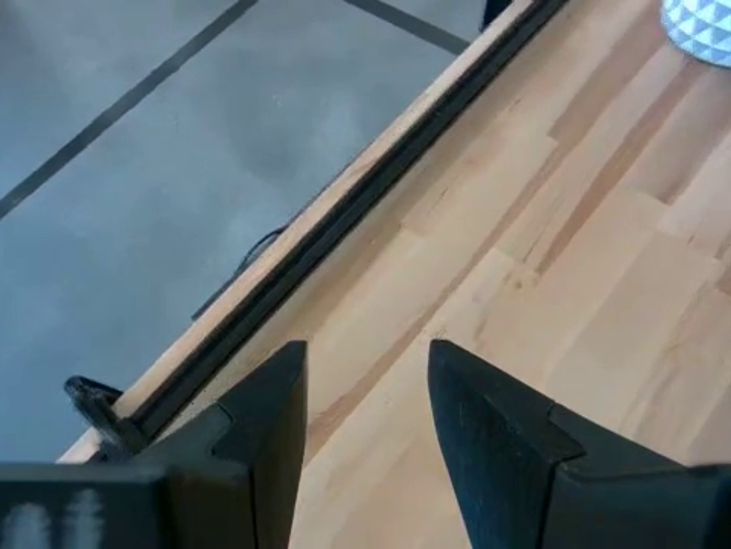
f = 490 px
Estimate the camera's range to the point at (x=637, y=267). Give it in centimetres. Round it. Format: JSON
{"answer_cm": 39}
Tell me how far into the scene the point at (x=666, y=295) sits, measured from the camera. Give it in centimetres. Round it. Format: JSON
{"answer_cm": 37}
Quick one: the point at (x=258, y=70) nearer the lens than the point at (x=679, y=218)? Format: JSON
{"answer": false}
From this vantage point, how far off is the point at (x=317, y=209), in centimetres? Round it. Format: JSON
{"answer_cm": 41}
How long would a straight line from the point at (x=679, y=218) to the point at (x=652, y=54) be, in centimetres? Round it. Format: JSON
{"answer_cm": 18}
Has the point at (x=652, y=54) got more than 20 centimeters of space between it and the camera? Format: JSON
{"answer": true}
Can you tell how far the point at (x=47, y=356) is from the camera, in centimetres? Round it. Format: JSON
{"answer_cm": 135}
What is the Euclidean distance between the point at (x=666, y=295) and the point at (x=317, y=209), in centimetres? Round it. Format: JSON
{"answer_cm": 27}
